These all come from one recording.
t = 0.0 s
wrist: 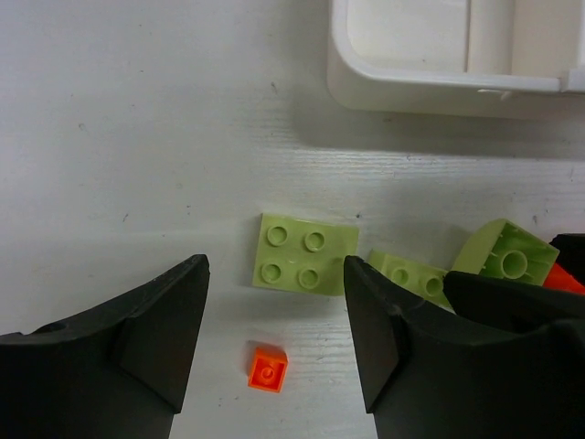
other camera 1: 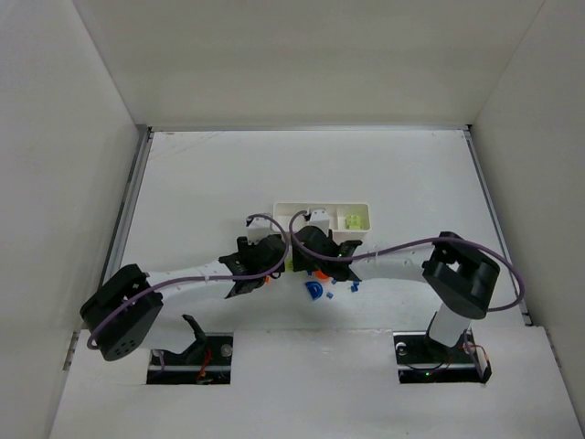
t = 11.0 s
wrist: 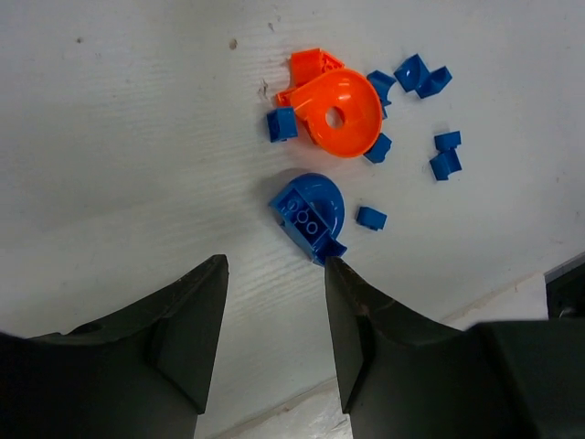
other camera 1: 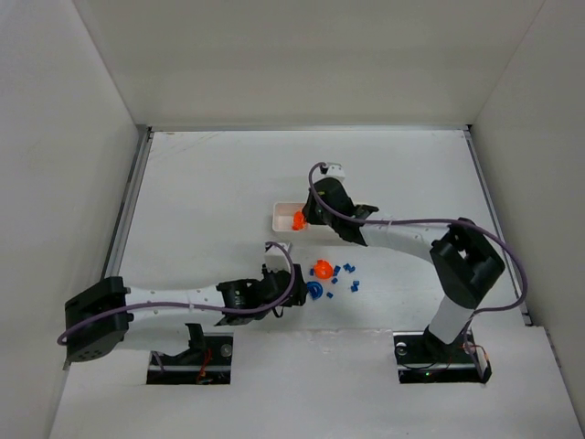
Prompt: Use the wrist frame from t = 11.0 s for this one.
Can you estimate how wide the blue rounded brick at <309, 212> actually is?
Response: That'd be about 49 mm.

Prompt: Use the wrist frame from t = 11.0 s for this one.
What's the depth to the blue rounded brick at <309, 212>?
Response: The depth is 191 mm.

